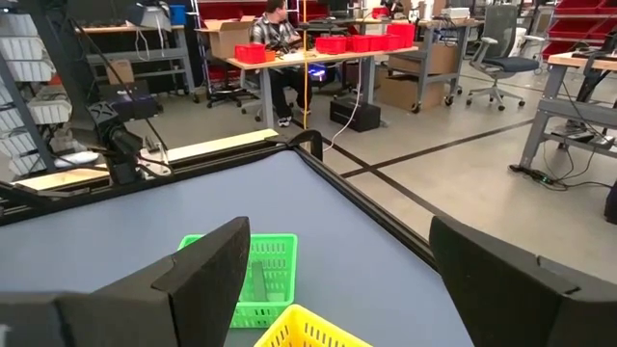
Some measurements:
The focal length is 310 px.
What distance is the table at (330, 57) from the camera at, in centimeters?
256.3 cm

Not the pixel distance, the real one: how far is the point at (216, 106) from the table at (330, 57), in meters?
1.684 m

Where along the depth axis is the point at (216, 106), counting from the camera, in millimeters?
3656 mm

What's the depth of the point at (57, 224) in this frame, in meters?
0.529 m

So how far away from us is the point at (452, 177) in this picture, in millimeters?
2237 mm

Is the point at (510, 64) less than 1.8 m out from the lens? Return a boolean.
False

